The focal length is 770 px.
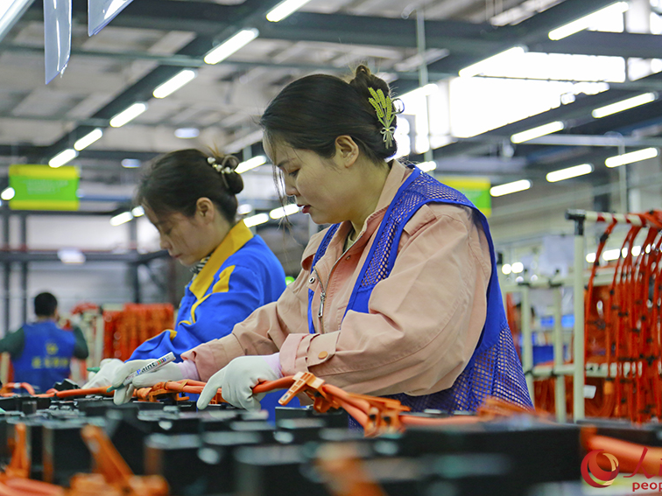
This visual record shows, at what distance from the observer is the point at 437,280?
1.32 m

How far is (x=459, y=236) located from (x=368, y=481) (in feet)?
3.15

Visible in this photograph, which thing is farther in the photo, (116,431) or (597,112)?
(597,112)

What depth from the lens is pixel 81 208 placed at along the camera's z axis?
22557 mm

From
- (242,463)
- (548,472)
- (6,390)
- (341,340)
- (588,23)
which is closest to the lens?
(242,463)

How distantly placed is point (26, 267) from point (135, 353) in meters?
20.8

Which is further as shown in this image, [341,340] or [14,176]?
[14,176]

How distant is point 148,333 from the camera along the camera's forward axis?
9426 millimetres

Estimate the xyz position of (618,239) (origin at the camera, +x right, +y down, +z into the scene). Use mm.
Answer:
(5396, -164, 14473)

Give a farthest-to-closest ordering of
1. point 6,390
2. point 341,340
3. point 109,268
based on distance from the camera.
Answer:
1. point 109,268
2. point 6,390
3. point 341,340

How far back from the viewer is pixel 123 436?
758 mm

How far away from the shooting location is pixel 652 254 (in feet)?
10.8

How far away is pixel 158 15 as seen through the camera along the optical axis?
7538 mm

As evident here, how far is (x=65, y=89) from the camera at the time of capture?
13032 millimetres

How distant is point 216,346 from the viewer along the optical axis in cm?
184

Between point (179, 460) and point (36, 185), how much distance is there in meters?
12.2

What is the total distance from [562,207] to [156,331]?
32.6 feet

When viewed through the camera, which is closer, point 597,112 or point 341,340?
point 341,340

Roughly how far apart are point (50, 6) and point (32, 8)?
5.88 meters

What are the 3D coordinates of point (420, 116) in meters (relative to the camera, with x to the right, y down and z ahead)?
(1.31, -1.92, 11.25)

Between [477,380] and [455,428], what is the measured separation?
2.78 ft

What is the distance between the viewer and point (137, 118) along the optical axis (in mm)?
16089

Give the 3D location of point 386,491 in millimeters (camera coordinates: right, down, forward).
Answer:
(36, 156, 493)
